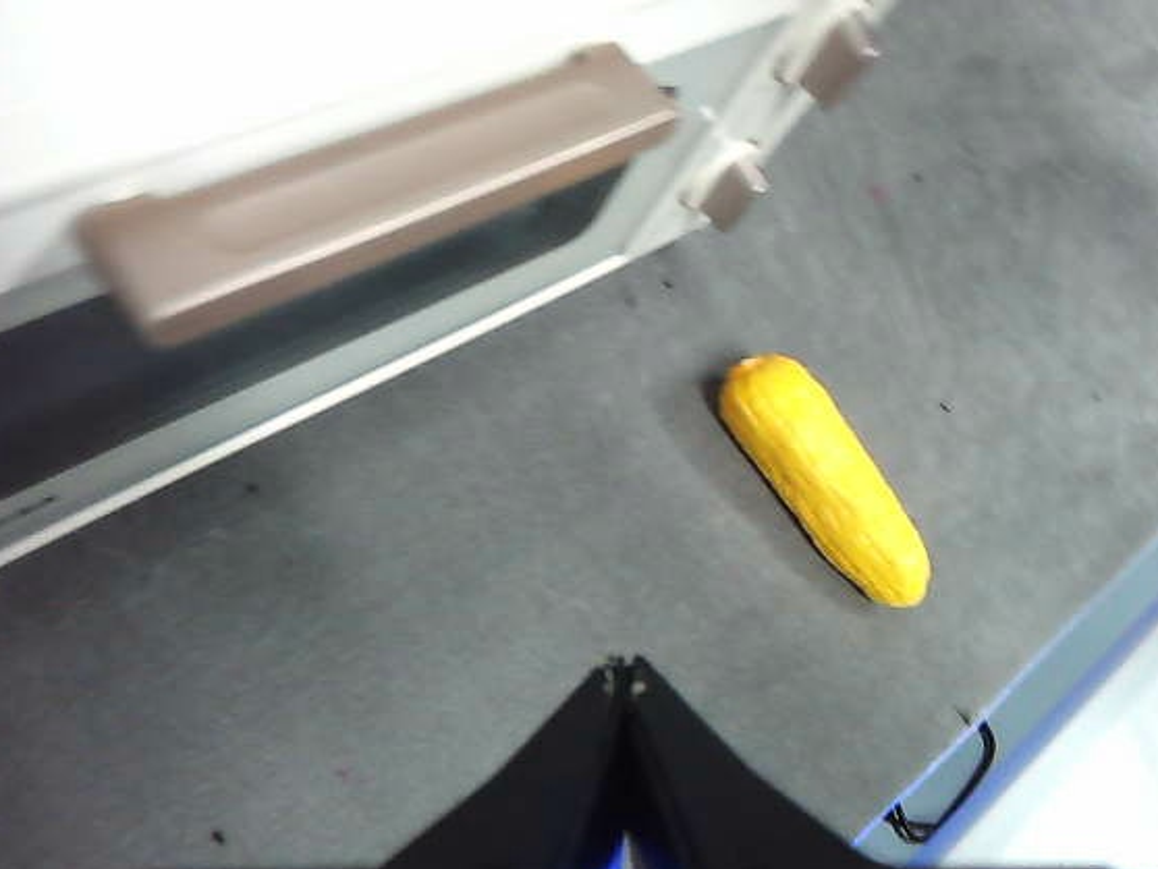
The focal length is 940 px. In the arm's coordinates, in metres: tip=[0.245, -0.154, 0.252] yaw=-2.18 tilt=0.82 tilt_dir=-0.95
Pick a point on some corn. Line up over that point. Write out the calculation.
Corn: pixel (822, 480)
Going straight down, the gripper lands at: (401, 840)
Gap right in the picture ~ 0.167 m
Gap up in the picture ~ 0.149 m
Picture right, in the arm's axes = (cos(yaw), sin(yaw)) = (cos(-2.18), sin(-2.18)) = (-0.572, -0.820)
Picture up, in the arm's axes = (-sin(yaw), cos(yaw)) = (0.820, -0.572)
Move = gap right * picture right + gap up * picture up = 0.167 * (-0.572, -0.820) + 0.149 * (0.820, -0.572) = (0.027, -0.222) m
Goal = tip + move = (0.245, -0.154) + (0.027, -0.222) = (0.272, -0.376) m
Length of the move = sqrt(0.027**2 + (-0.222)**2) = 0.224 m
Lined up to begin with (within 0.02 m)? 0.224 >= 0.02, so no
